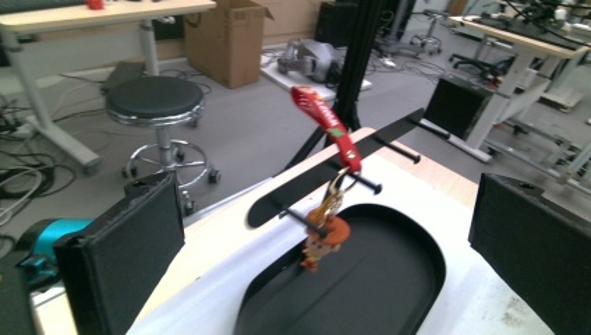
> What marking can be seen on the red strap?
The red strap has pale lettering or a printed design on it.
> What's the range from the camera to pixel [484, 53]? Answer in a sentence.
In this image, the depth of pixel [484, 53] is roughly 3.54m.
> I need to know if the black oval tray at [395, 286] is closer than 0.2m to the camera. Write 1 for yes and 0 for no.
0
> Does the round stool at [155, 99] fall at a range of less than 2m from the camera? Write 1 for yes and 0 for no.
1
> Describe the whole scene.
A gripper with two dark pads is held over a table in a cluttered workspace. A keychain with a red strap and an orange-brown figure hangs near a black bar with pegs, above a dark tray. Stools, desks, cables and a cardboard box are in the background.
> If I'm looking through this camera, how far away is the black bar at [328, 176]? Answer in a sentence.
Looking through the camera, the black bar at [328, 176] is about 0.24m away.
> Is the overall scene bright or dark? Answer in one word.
Bright
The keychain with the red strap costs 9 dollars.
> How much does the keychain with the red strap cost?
9 dollars
